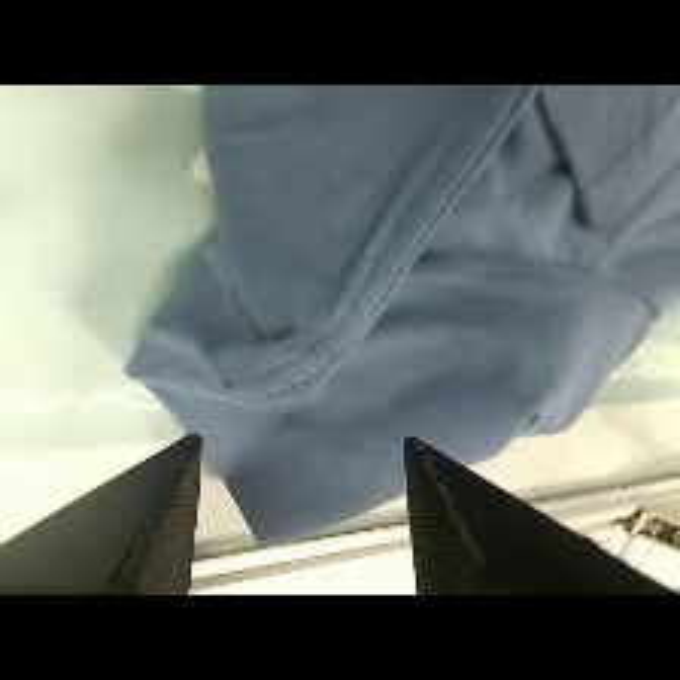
What distance separates the spot at (113, 359) from the spot at (648, 323) in centimetres?
Answer:
roughly 23.1 cm
How far does the camera sit from the spot at (384, 435) in centimetres?
Answer:
roughly 28.5 cm
What's the distance to the spot at (384, 329) from the camera position in centimetres?
Answer:
roughly 25.6 cm
Work out whether the spot at (462, 377) or the spot at (214, 156) is the more distant one.
Answer:
the spot at (462, 377)
What's the as-the-crow-flies distance from the spot at (462, 377) to the spot at (119, 377) in centimetres?
Answer:
roughly 13.5 cm
Estimate depth: the spot at (119, 377). Use centimetres.
Answer:
roughly 21.8 cm
Out of the spot at (648, 323) and the spot at (113, 359), which one is the farther away?
Answer:
the spot at (648, 323)
